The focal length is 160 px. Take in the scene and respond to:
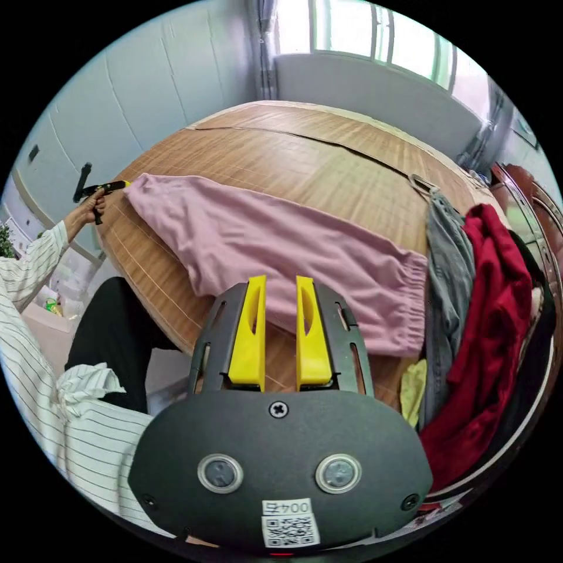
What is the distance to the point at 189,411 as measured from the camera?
41 millimetres

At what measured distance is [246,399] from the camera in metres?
0.047

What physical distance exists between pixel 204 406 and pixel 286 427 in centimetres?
2.8

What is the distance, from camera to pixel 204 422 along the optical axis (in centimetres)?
3.9

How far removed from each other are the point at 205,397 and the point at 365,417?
54 mm

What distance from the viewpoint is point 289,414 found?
0.043 metres

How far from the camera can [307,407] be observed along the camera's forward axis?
4.5cm

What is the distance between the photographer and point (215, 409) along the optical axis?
0.141 feet

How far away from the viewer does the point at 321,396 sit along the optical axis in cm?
4.7

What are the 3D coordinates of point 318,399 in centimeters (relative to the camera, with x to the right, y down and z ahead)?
(1.2, 3.7, 4.7)

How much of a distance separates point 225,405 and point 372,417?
49mm

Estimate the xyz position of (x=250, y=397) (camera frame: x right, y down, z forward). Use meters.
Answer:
(-0.011, 0.037, 0.047)

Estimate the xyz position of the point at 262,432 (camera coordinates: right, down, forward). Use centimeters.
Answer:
(-0.6, 4.4, 3.8)

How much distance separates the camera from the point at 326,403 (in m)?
0.045

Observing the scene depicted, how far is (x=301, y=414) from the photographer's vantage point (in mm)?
43
